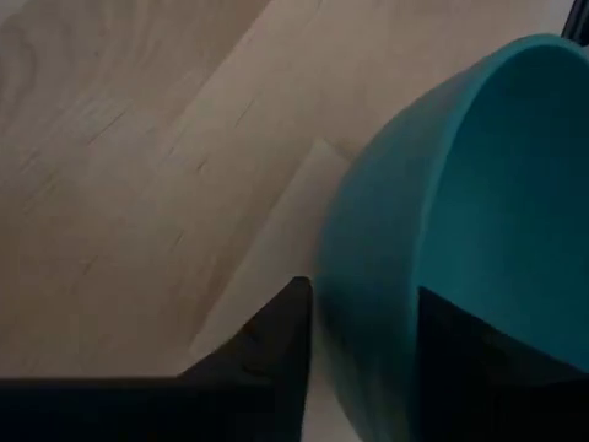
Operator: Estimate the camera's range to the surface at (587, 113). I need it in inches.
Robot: About 5.5 inches.
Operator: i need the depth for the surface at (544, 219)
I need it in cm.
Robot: 17.0 centimeters or so.
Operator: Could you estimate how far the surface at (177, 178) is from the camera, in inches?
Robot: 5.1 inches or so.
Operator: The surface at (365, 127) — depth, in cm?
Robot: That's 17.6 centimeters.
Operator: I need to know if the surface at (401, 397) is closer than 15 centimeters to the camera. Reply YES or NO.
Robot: YES
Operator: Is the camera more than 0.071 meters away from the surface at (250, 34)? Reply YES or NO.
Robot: YES
